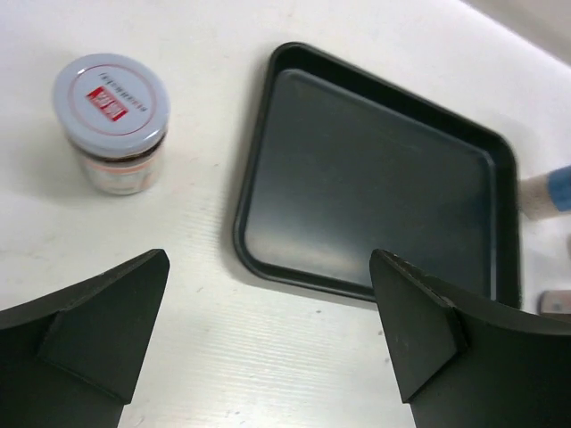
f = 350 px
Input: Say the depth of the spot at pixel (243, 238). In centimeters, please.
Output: 30.5
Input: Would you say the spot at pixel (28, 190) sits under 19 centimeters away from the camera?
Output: No.
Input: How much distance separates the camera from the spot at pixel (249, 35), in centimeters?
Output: 35.5
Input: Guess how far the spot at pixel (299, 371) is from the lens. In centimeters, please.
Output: 30.3
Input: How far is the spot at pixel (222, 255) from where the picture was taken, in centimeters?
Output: 29.9
